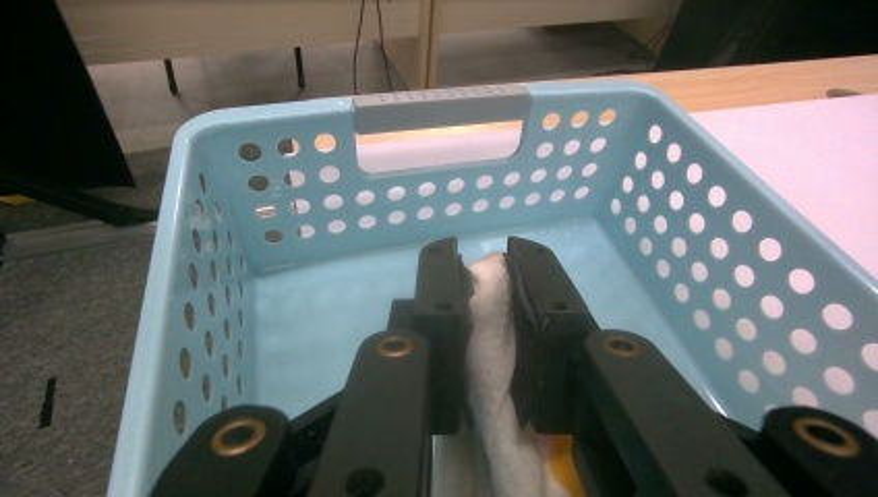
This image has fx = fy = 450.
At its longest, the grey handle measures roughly 8 cm.
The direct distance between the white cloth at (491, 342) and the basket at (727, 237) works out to 15 cm.
